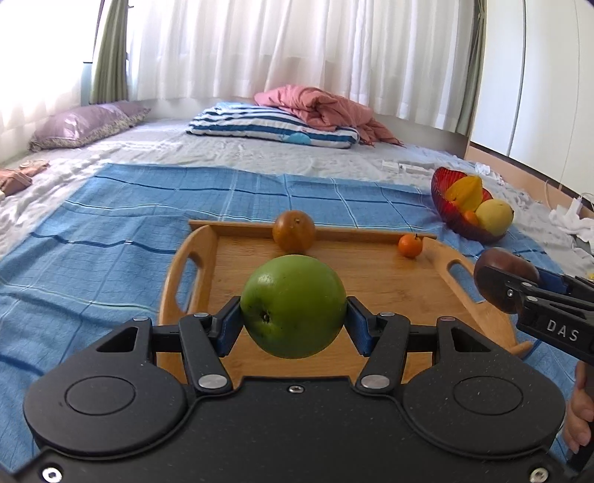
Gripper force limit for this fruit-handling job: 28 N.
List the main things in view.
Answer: Grippers, fruit, wooden tray, red bowl, bed, blankets, pillows, curtains, white cabinet, part of a hand
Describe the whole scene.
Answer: A black gripper holds a round green fruit above a wooden tray on a bed covered with a blue blanket. Other fruit sits on the tray and in a red bowl, and a second gripper with a hand near it comes in from the right holding a dark round fruit. Pillows, a pink bundle of fabric and white curtains are in the background.
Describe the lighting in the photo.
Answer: Bright daylight through the curtains
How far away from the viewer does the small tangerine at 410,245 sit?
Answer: 37.0 cm.
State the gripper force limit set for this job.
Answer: 28 N
